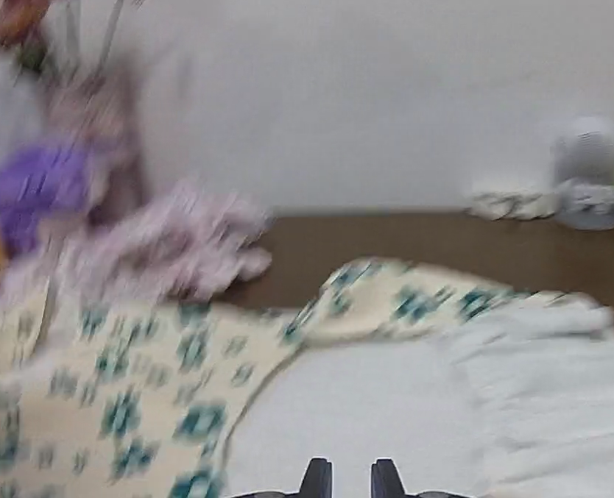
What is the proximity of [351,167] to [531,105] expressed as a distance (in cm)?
25.7

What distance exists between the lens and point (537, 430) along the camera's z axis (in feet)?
0.826

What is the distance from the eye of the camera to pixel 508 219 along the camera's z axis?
0.653 metres

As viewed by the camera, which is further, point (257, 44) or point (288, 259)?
point (257, 44)

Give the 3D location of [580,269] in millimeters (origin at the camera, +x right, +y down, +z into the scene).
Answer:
(260, 13, 483)

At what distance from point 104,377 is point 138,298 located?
155mm

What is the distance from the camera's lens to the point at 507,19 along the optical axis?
0.627 m

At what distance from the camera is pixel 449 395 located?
1.015 feet

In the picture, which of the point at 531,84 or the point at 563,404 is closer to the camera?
the point at 563,404

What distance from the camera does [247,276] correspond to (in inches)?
21.60

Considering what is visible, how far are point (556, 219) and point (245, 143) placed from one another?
1.442 ft

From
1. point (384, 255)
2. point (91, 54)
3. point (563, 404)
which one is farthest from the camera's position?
point (91, 54)

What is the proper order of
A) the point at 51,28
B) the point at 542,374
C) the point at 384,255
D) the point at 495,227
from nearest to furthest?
the point at 542,374 < the point at 384,255 < the point at 495,227 < the point at 51,28

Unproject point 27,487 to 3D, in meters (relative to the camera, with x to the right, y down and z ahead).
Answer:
(-0.164, 0.129, 0.266)

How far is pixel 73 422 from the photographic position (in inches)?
12.82

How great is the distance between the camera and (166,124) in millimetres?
822

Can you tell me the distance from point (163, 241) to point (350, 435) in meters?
0.350

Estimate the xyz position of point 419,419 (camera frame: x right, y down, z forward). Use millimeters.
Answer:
(62, 95, 293)

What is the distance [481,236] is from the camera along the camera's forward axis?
0.601 m

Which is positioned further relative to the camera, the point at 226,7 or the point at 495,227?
the point at 226,7

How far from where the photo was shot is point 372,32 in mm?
687

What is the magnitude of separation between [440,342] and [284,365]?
10.7 centimetres

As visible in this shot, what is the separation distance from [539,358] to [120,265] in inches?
16.68
